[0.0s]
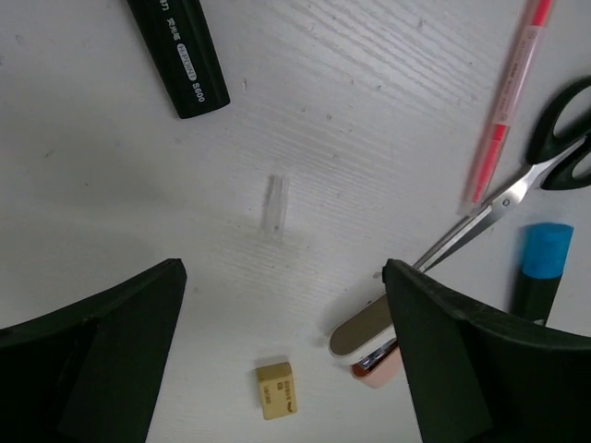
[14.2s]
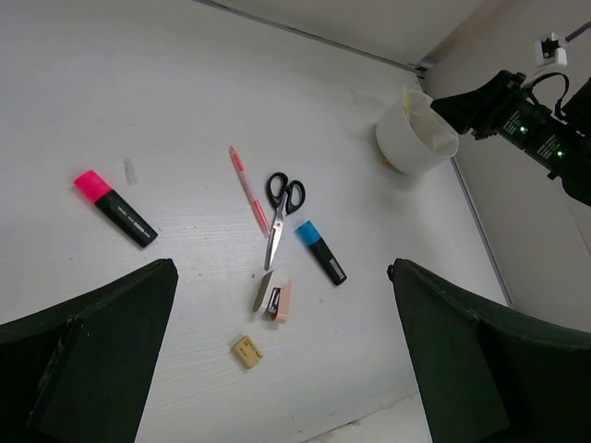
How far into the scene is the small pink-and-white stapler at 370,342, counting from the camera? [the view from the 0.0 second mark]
About 20.2 centimeters.
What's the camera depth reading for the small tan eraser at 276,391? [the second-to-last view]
About 22.0 centimeters.
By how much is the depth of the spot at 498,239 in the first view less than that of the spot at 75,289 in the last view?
13.7 centimeters.
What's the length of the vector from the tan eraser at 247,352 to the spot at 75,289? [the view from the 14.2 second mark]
About 19.5 centimeters.
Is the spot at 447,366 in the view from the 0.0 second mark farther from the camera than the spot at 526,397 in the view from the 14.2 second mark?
Yep.
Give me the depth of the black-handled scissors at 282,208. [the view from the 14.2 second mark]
About 53.5 centimeters.
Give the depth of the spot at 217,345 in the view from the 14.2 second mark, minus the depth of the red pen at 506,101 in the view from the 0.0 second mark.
22.6 centimeters.
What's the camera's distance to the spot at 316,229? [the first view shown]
About 19.9 centimeters.
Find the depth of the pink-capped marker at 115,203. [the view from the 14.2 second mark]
About 40.3 centimeters.
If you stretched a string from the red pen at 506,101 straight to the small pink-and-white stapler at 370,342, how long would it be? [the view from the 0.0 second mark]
About 15.0 centimeters.
